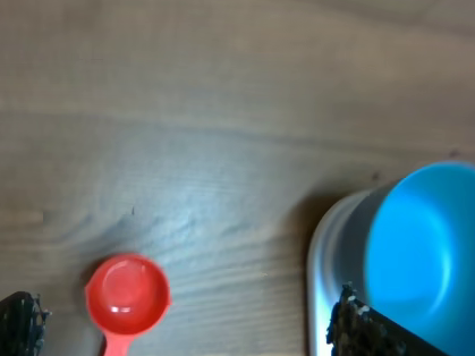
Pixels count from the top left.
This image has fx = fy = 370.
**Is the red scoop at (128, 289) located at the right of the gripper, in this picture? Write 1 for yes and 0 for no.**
0

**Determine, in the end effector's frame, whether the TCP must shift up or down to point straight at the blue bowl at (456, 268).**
down

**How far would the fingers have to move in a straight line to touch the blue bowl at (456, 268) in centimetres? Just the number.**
35.6

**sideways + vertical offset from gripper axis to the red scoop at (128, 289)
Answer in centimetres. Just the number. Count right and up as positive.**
(-5.0, -14.1)

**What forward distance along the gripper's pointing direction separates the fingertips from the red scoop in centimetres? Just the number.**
16.4

